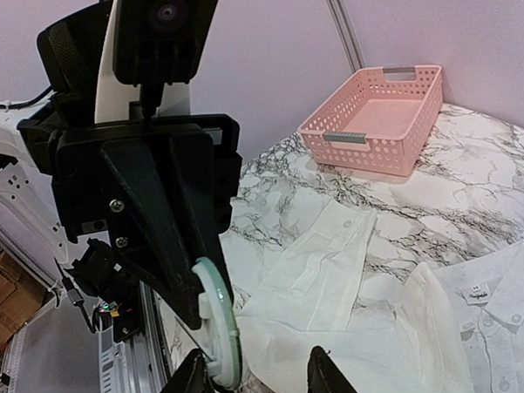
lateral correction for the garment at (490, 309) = Right.
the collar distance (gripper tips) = 33.3 centimeters.
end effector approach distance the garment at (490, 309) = 9.9 centimeters.
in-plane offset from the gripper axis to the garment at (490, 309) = 24.7 centimeters right, 10.5 centimeters down.
